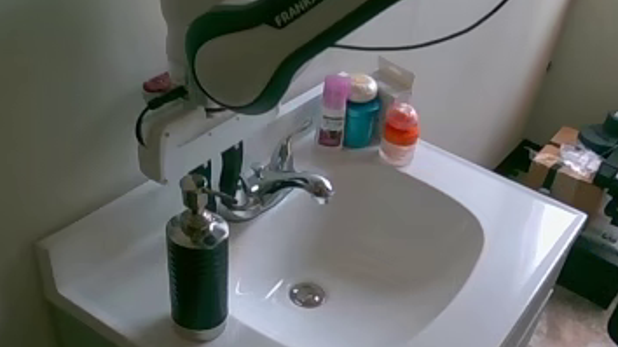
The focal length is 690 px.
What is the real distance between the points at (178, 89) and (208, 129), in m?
0.060
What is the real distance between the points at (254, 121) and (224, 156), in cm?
5.7
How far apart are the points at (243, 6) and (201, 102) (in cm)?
16.8
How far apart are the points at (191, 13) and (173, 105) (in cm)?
10.6
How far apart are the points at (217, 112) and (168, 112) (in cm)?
5.6
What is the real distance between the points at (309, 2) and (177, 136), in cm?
26.1
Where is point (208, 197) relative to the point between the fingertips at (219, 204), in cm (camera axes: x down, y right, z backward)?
-0.5, -0.7, 3.4
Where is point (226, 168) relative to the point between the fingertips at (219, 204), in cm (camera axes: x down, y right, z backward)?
-4.2, 1.6, 3.9
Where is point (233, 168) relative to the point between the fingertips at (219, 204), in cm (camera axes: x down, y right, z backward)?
-4.2, 2.4, 3.5
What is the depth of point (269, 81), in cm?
60.7
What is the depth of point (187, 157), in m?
0.783
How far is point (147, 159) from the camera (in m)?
0.757
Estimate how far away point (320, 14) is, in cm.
56.4
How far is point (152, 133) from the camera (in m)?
0.734
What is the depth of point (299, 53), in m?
0.587
